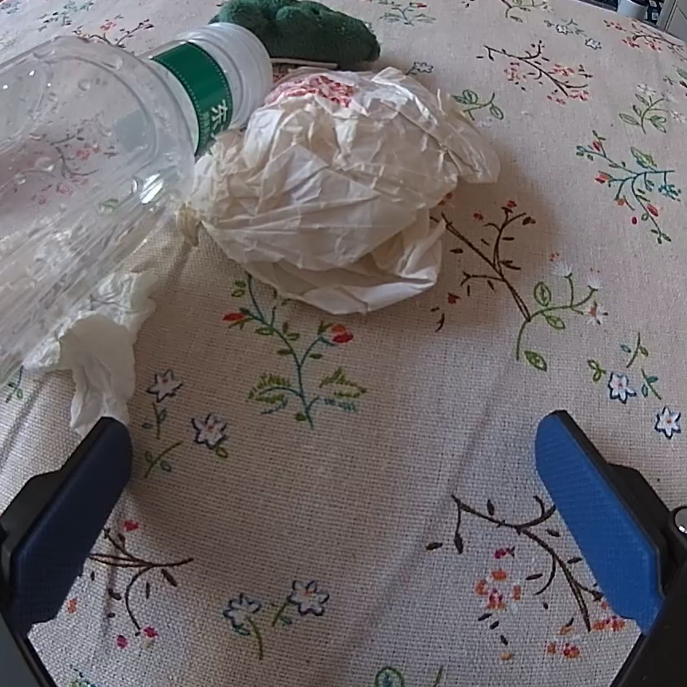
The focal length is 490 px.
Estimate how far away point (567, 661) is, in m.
0.077
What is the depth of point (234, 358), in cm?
12.3
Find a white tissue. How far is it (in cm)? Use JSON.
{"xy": [323, 198], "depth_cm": 11.6}
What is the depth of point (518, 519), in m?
0.098
